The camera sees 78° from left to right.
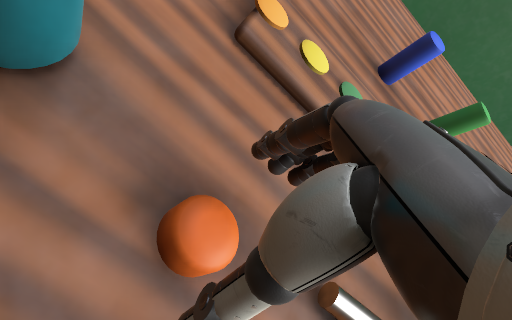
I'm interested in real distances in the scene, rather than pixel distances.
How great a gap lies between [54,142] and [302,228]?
145 millimetres

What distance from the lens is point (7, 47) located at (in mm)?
147

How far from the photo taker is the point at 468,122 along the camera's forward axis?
46.6 centimetres

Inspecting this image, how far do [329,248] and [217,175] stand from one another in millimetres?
152

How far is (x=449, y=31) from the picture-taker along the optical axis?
1.21 metres

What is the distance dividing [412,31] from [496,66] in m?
0.73

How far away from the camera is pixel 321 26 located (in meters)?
0.44

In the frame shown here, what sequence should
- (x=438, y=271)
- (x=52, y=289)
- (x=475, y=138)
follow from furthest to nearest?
(x=475, y=138) > (x=52, y=289) > (x=438, y=271)

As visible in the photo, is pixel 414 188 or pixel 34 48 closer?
pixel 414 188

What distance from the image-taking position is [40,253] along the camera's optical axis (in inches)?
5.56

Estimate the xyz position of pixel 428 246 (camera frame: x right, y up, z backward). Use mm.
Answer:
(30, -15, -56)

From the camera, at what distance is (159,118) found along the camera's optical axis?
21.0cm

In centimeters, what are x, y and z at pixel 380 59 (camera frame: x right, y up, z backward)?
(21.3, 17.2, -53.9)

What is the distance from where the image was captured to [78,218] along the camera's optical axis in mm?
156

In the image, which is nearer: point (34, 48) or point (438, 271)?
point (438, 271)

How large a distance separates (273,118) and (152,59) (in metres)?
0.11

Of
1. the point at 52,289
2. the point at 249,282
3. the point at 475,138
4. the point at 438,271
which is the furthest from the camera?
the point at 475,138

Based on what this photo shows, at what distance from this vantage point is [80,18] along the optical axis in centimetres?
16.8

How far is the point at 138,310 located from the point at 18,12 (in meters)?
0.14

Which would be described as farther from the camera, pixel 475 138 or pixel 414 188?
pixel 475 138

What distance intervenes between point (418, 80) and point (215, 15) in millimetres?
501

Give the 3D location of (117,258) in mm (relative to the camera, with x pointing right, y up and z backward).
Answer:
(-70, -50, -160)

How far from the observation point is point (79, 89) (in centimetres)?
18.3
